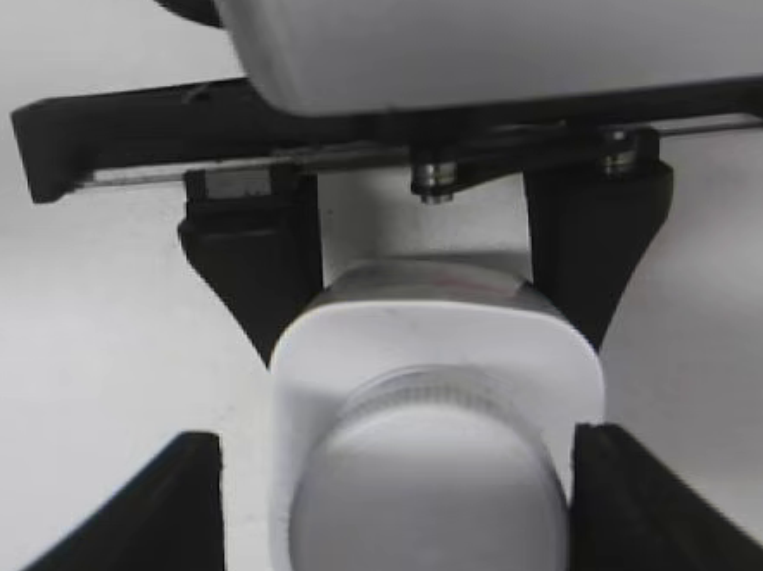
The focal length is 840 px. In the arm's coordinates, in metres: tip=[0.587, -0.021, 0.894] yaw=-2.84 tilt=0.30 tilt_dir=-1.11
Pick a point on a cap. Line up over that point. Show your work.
Cap: pixel (427, 521)
Spot straight below the gripper: (398, 492)
Offset right in the picture ≈ 0.004 m
Offset up in the picture ≈ 0.000 m
Picture right, in the arm's axes = (cos(yaw), sin(yaw)) = (cos(-2.84), sin(-2.84)) = (-0.955, -0.297)
Picture up, in the arm's axes = (-sin(yaw), cos(yaw)) = (0.297, -0.955)
Move = offset right · picture right + offset up · picture up = 0.004 · (-0.955, -0.297) + 0.000 · (0.297, -0.955) = (-0.004, -0.001) m
Goal = tip + move = (0.587, -0.021) + (-0.004, -0.001) = (0.583, -0.022) m
Length of the move = √((-0.004)² + (-0.001)²) = 0.004 m
Already lined up (within 0.02 m)? 0.004 < 0.02, so yes
